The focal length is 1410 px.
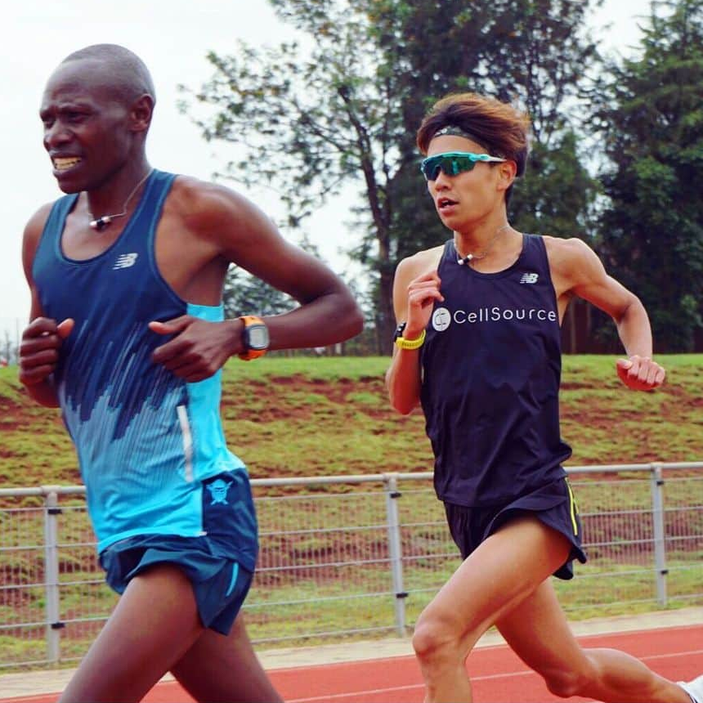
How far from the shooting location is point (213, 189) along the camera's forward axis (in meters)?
3.59

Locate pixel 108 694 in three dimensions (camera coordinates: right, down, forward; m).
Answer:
(-0.55, 0.77, 3.20)

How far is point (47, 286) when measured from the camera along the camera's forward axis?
3.61 metres

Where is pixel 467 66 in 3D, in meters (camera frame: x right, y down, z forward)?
(2.03, -4.98, 24.61)

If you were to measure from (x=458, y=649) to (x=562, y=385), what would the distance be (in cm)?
2070

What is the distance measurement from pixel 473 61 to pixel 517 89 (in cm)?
129

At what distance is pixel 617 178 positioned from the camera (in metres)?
31.3

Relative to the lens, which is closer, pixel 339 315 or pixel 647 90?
pixel 339 315

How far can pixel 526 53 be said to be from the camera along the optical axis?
88.1 ft

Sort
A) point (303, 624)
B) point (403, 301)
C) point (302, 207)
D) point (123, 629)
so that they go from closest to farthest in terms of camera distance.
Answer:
point (123, 629), point (403, 301), point (303, 624), point (302, 207)

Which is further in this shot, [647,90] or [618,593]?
[647,90]

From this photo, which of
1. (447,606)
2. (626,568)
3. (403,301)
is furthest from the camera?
(626,568)

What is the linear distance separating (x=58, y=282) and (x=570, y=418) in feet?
64.9

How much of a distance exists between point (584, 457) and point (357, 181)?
314 inches

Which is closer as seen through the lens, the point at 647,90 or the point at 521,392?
the point at 521,392

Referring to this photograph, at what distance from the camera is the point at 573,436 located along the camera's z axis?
72.6ft

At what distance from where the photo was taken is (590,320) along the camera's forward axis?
32.3m

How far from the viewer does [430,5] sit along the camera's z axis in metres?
26.0

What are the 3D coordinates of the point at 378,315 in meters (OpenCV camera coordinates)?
(0.52, -0.71, 27.50)

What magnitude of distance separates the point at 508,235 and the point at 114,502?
6.27ft

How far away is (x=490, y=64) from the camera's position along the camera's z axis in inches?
994

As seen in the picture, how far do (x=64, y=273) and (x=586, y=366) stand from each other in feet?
73.2

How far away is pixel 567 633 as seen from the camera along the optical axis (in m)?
4.52
